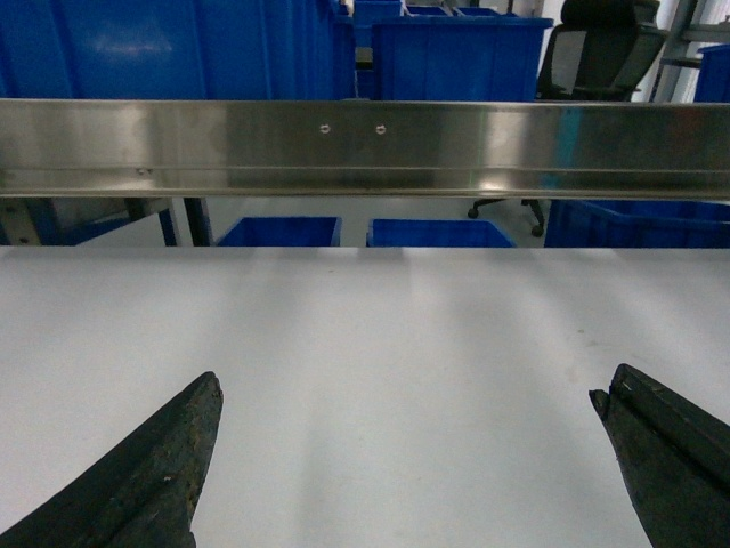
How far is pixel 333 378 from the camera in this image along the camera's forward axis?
0.386 meters

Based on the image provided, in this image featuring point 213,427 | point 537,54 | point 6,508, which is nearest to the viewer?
point 213,427

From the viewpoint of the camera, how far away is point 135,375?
390 millimetres

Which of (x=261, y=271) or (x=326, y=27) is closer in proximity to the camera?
(x=261, y=271)

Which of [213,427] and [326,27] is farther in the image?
[326,27]

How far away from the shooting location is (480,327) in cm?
45.1

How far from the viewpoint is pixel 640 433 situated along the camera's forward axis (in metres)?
0.091

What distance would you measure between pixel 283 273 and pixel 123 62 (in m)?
0.267

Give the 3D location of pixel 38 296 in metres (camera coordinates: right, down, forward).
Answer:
(-0.369, 0.012, 0.500)

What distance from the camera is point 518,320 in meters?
0.462

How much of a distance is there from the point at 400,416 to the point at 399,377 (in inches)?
1.71

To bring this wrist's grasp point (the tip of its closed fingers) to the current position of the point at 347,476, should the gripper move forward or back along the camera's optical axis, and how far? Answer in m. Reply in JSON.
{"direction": "forward", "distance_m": 0.204}

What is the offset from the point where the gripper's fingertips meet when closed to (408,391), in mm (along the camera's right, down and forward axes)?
(18, 63, 273)

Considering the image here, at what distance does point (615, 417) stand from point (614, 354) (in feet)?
1.182

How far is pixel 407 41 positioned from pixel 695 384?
79.5cm

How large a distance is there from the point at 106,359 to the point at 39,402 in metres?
0.059

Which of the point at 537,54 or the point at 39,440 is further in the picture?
the point at 537,54

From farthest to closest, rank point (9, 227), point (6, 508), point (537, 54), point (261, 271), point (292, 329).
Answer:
1. point (537, 54)
2. point (9, 227)
3. point (261, 271)
4. point (292, 329)
5. point (6, 508)

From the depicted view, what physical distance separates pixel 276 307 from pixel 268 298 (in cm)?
2.2

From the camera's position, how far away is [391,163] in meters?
0.489

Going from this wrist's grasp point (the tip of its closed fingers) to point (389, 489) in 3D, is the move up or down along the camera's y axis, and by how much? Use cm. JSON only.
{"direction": "down", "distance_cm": 10.9}

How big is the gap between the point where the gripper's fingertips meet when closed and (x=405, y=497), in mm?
222

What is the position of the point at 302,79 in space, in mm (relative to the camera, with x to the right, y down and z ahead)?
(-78, -218, 485)

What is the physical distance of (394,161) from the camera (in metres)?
0.487

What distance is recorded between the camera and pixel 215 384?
0.097 meters

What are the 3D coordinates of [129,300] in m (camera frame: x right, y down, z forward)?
(-0.263, 0.016, 0.489)

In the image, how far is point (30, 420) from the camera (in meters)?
0.346
